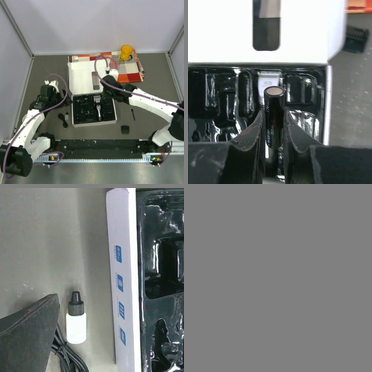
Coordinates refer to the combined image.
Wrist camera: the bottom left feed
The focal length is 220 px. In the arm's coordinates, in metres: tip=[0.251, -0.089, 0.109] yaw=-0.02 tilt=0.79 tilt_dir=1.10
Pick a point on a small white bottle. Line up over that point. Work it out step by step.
Small white bottle: pixel (76, 319)
Going straight down, the gripper lands at: (84, 274)
Error right in the picture ≈ -0.014 m
Error up in the picture ≈ -0.043 m
Picture right, in the arm's axes = (cos(yaw), sin(yaw)) = (cos(-0.02), sin(-0.02)) = (1.000, -0.020)
Picture up, in the arm's axes = (-sin(yaw), cos(yaw)) = (0.020, 1.000)
Move = error right × picture right + error up × picture up = -0.014 × (1.000, -0.020) + (-0.043) × (0.020, 1.000) = (-0.015, -0.043) m
Target = tip + move = (0.251, -0.089) + (-0.015, -0.043) = (0.236, -0.132) m
Length of the move = √((-0.015)² + (-0.043)²) = 0.046 m
Lined up before moving (within 0.02 m)? 0.046 ≥ 0.02, so no
